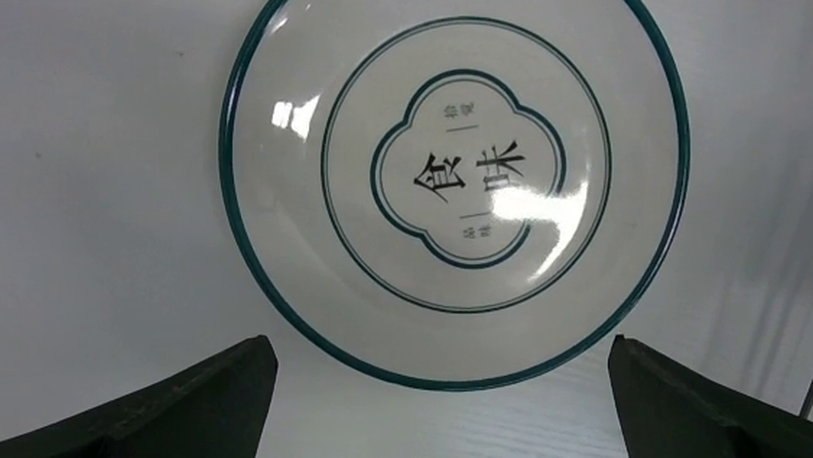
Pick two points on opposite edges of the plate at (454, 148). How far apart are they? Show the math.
Real size ~ 18.2 cm
Edge pixels: (220, 161), (688, 161)
Size in the image = 688 - 220 = 468 px
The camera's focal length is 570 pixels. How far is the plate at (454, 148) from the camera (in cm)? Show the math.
Distance = focal length * real size / size in the image = 570 * 18.2 / 468 = 22.2 cm
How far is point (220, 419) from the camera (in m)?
0.115
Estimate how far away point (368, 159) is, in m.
0.222
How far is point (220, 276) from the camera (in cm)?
22.6
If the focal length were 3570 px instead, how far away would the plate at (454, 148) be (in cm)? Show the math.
Distance = focal length * real size / size in the image = 3570 * 18.2 / 468 = 138.8 cm
